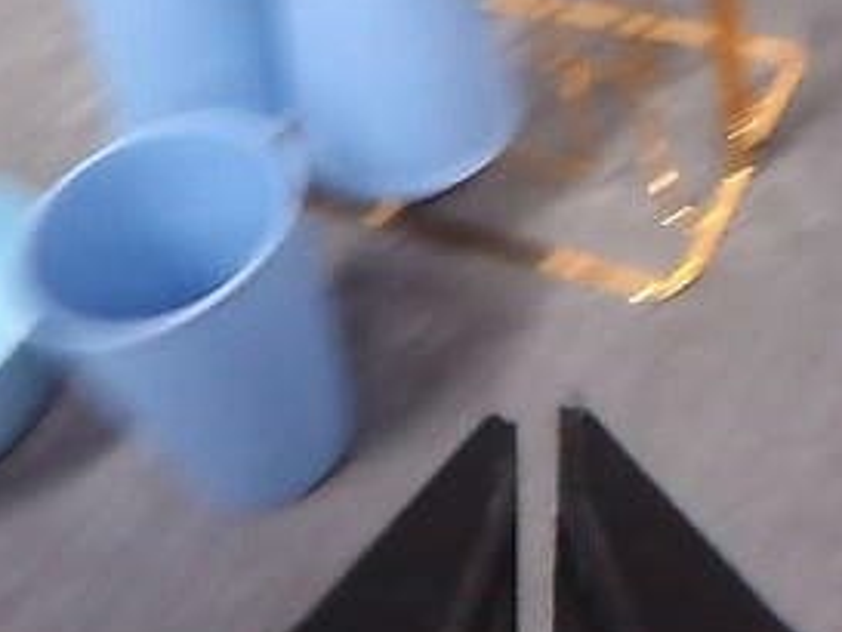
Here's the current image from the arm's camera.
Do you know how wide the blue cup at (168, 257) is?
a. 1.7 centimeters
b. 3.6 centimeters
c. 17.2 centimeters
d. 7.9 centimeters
d.

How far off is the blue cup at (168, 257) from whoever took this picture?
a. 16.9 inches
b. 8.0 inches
a.

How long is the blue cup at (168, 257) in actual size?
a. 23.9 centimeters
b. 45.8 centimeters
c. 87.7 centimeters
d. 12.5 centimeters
d.

